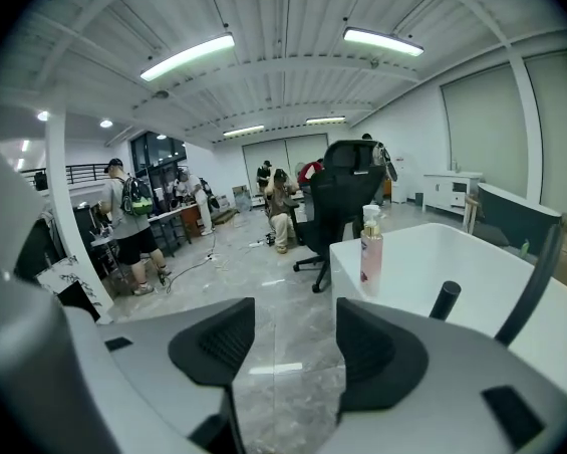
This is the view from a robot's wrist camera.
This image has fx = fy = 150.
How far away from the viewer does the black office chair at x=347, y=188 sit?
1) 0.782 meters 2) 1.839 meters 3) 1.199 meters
1)

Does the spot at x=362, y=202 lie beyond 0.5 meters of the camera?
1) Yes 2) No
1)

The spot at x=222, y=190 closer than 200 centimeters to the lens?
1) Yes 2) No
2)

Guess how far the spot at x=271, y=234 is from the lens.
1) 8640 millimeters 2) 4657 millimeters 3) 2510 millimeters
3)

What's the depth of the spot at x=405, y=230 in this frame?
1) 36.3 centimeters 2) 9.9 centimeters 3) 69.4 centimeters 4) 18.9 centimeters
3)

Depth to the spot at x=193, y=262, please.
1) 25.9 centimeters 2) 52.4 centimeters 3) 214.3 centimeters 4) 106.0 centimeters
3)

